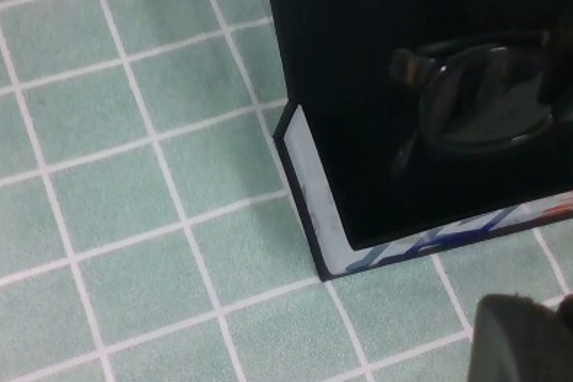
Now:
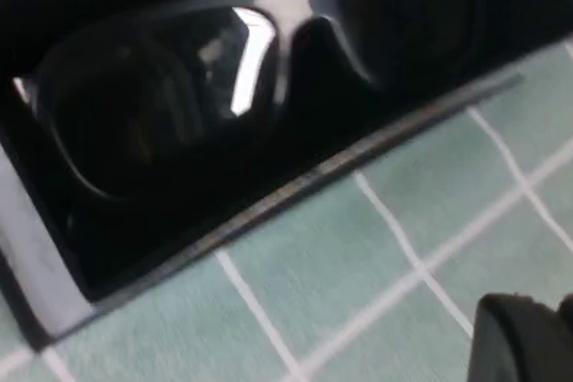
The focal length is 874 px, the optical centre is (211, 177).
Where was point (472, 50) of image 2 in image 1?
out of view
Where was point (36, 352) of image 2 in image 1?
[322, 280]
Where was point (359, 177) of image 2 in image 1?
[536, 232]
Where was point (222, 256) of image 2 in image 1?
[435, 257]
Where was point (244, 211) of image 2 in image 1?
[442, 222]
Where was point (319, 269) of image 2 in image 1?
[496, 277]
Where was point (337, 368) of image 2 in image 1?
hidden
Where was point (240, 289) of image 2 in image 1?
[442, 277]
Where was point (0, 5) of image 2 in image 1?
[334, 102]
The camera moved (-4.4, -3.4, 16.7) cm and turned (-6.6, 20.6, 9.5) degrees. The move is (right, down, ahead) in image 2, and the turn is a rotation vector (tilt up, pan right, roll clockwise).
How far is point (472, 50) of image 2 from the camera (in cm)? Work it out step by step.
In image 1: out of view, so can't triangulate
Estimated depth ≈ 21.2 cm
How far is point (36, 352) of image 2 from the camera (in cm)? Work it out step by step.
In image 1: (322, 280)
Lens distortion: small
With the camera's turn undone = (322, 280) rotated by (6.6, -20.6, -9.5) degrees = (12, 186)
Disparity in y = 186 - 352 = -166 px
Pixels from centre = 186 - 177 = 9 px
Depth = (focal length * move down - pixels from centre * move ahead) / disparity = (874 * (-3.4) - 9 * 16.7) / (-166) = (-2971.6 - 150.3) / (-166) = -3121.9 / (-166) = 18.8 cm
